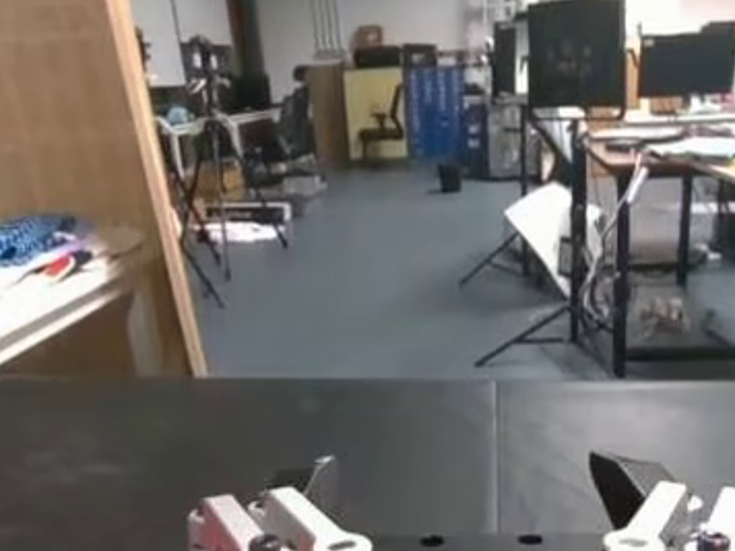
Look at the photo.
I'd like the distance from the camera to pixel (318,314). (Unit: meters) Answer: Approx. 3.263 meters.
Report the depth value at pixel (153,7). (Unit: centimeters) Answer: Approx. 620.1 centimeters.
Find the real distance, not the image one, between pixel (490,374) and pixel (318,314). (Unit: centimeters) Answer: Approx. 109.2 centimeters.
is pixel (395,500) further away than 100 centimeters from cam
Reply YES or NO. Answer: NO.
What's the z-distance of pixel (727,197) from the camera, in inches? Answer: Approx. 140.4 inches.
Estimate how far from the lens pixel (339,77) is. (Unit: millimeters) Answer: Approx. 7540 millimeters.
